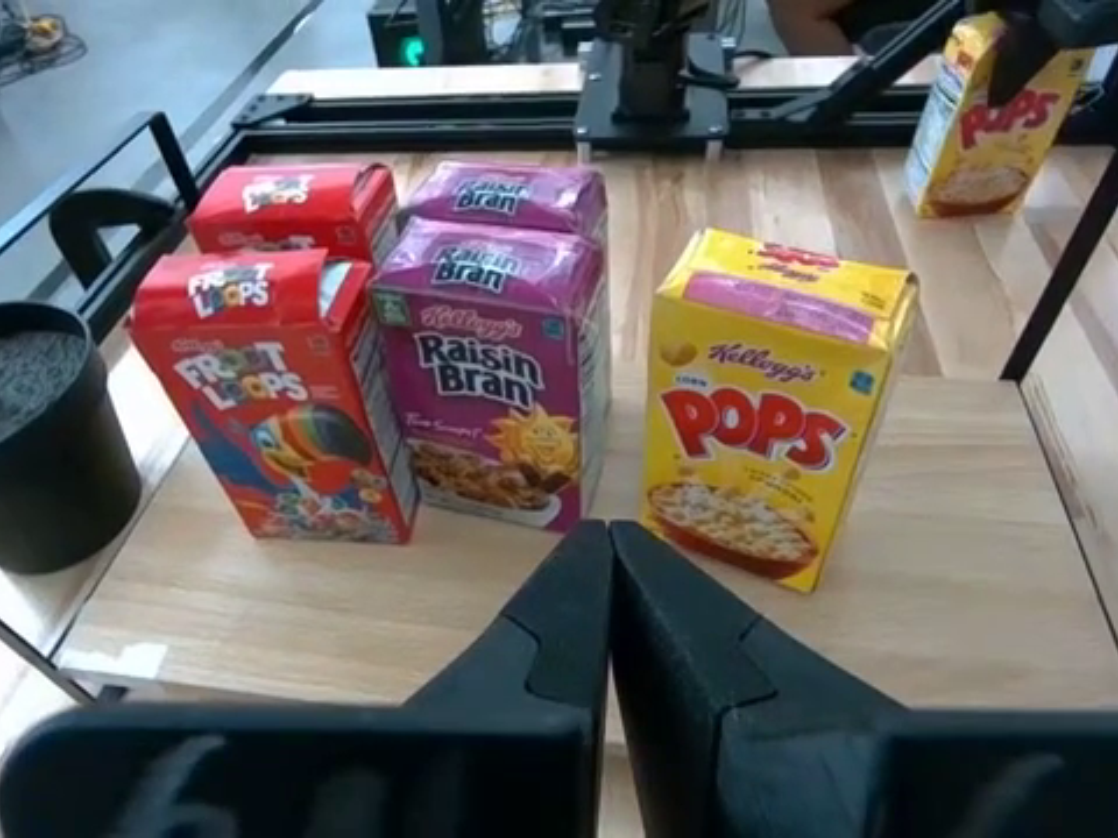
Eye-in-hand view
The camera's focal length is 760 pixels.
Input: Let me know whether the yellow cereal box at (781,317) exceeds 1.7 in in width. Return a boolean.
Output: true
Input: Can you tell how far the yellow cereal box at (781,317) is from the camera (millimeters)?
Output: 225 mm
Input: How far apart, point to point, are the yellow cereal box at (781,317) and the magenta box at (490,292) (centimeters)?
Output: 9.0 cm
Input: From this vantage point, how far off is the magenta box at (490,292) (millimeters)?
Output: 241 mm
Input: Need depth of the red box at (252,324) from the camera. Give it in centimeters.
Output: 24.6 cm
